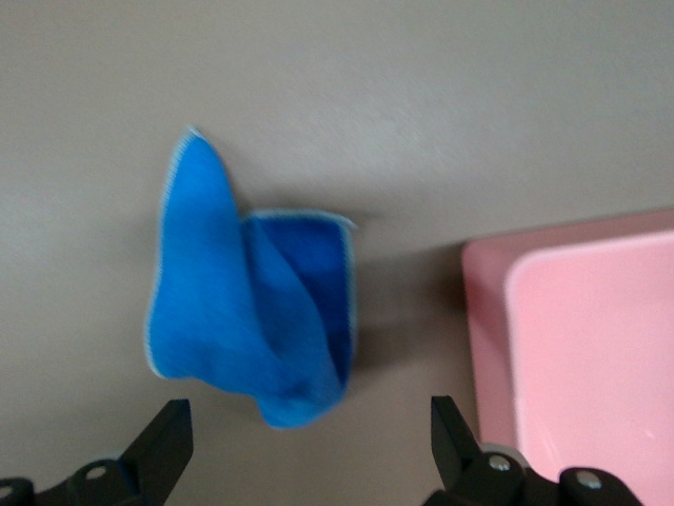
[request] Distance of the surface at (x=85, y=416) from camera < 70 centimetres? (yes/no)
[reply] yes
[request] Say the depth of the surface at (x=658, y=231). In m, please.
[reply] The camera is separated from the surface at (x=658, y=231) by 0.218 metres.
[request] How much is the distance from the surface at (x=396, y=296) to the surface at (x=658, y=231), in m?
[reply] The actual distance between the surface at (x=396, y=296) and the surface at (x=658, y=231) is close to 0.151 metres.
